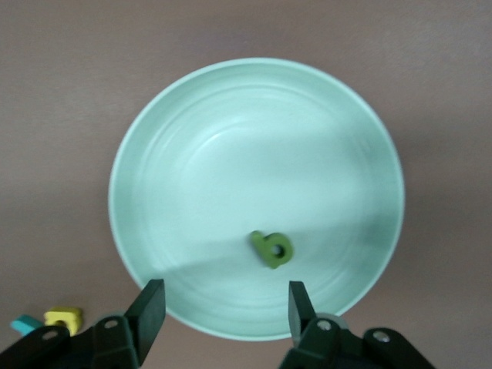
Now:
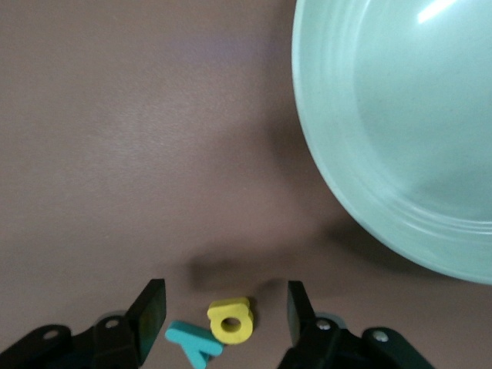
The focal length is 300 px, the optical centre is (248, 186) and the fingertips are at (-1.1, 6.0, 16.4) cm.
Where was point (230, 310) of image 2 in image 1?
[62, 315]
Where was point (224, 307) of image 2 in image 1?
[58, 312]
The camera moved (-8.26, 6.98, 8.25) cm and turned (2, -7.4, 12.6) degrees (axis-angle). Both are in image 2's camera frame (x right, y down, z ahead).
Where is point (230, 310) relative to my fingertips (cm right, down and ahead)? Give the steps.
Match in image 1: (62, 315)
Lens distortion: small
With the camera's turn undone = (62, 315) rotated by (-2, 7.4, -12.6) degrees = (140, 351)
Shift in x = 140 - 230 = -90 px
Pixels from centre = 140 - 248 = -108 px
Depth = (focal length × move right - pixels from centre × move ahead) / shift = (300 × (-8.26) - (-108) × 8.25) / (-90) = (-2478 - (-891)) / (-90) = -1587 / (-90) = 17.6 cm
Right of the camera = (x - centre x) × depth / focal length = (230 - 248) × 17.6 / 300 = -1.1 cm
Down from the camera = (y - centre y) × depth / focal length = (310 - 186) × 17.6 / 300 = 7.3 cm
From the fingertips = (right, down, depth) - fingertips = (-1.1, 7.3, 17.6) - (-1.1, 6.0, 16.4) = (0.0, 1.3, 1.2) cm
Would closing now pinch that exact spot? maybe
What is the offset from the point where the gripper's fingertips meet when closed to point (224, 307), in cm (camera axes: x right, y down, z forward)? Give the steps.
Match in image 1: (58, 312)
Lens distortion: small
With the camera's turn undone = (58, 312) rotated by (-2, 7.4, -12.6) degrees = (136, 349)
Shift in x = 136 - 224 = -88 px
Pixels from centre = 136 - 248 = -112 px
Depth = (focal length × move right - pixels from centre × move ahead) / shift = (300 × (-8.26) - (-112) × 8.25) / (-88) = (-2478 - (-924)) / (-88) = -1554 / (-88) = 17.7 cm
Right of the camera = (x - centre x) × depth / focal length = (224 - 248) × 17.7 / 300 = -1.4 cm
Down from the camera = (y - centre y) × depth / focal length = (307 - 186) × 17.7 / 300 = 7.1 cm
From the fingertips = (right, down, depth) - fingertips = (-1.4, 7.1, 17.7) - (-1.1, 6.0, 16.4) = (-0.3, 1.1, 1.3) cm
Would closing now pinch that exact spot? maybe
